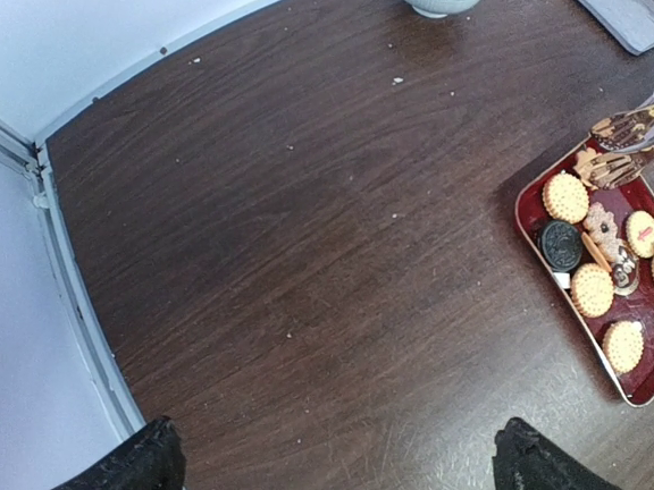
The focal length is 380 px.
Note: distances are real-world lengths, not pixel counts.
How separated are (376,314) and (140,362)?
0.677 ft

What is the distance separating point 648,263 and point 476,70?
27.0 cm

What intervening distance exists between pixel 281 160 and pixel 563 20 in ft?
1.347

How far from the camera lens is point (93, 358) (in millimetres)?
320

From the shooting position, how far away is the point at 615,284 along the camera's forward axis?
0.289m

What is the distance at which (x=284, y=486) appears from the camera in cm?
26.6

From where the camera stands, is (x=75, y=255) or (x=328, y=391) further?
(x=75, y=255)

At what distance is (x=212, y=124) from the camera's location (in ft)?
1.134

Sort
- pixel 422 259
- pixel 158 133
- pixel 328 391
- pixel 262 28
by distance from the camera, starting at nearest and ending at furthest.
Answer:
pixel 328 391 → pixel 422 259 → pixel 158 133 → pixel 262 28

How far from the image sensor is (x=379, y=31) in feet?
1.204

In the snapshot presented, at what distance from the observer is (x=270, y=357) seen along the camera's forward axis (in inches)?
11.52

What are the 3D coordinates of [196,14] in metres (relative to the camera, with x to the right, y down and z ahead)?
(-0.153, -0.270, 0.376)

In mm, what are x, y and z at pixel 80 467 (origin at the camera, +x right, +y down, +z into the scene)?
(-204, 182, 232)

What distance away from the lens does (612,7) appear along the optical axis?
0.379 m

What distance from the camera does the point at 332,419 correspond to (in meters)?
0.279

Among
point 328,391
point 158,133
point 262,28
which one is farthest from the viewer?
point 262,28

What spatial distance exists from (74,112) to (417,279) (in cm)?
42.0

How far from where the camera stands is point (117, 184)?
336 mm

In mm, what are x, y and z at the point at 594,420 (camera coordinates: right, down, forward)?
(243, 160, 264)

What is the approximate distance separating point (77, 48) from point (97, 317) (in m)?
0.286

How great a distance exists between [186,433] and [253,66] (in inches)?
13.94

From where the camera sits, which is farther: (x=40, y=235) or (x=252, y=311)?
(x=40, y=235)

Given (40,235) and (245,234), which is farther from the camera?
(40,235)
